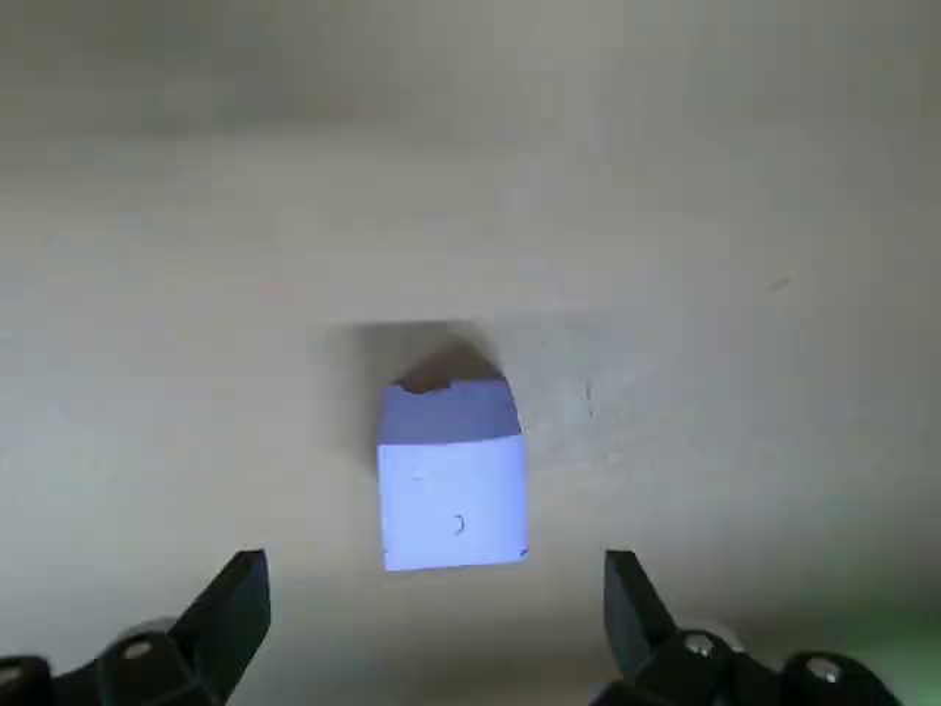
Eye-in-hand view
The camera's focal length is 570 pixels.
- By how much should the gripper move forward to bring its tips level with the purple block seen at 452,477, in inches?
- Approximately 2.5 inches.
